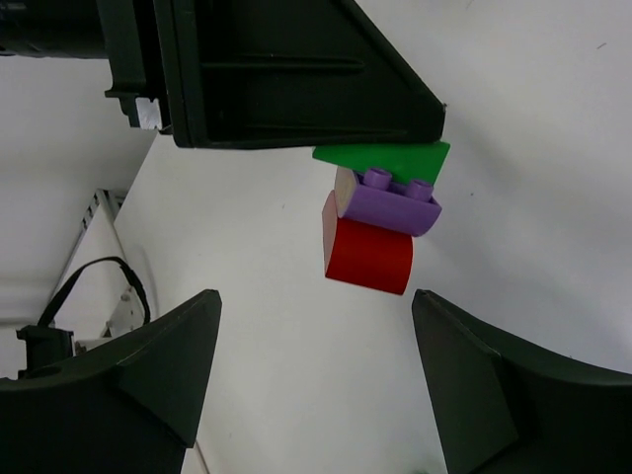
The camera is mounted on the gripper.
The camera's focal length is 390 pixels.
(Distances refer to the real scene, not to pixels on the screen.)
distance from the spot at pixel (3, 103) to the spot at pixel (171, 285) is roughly 0.35 m
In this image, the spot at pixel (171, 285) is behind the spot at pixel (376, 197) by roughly 0.39 m.
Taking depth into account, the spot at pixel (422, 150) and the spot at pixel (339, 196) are 0.04 m apart.
